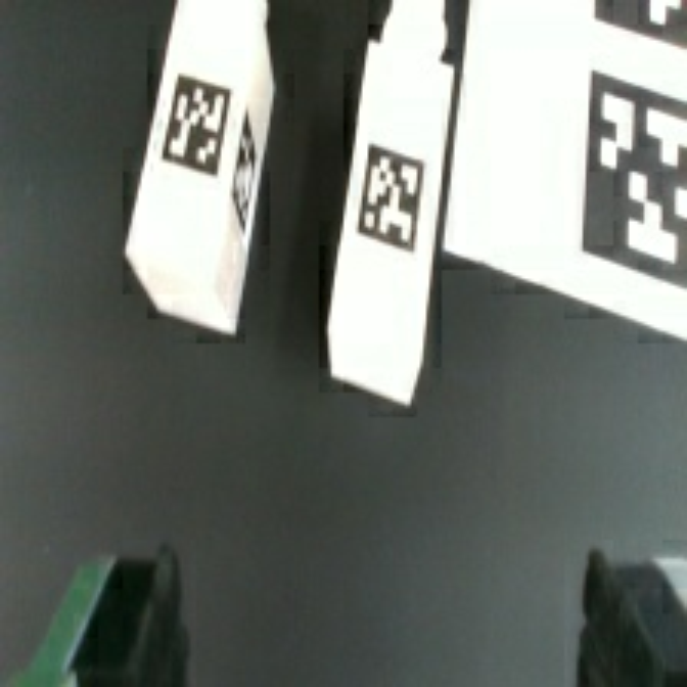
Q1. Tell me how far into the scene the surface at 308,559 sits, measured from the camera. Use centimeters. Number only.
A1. 17.2

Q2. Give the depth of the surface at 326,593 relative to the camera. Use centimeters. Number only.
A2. 16.9

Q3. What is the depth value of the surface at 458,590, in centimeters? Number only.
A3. 16.9

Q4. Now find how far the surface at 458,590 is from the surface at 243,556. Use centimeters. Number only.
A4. 7.6

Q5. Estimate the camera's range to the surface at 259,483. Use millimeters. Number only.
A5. 176

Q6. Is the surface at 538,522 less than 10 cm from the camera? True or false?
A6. False.

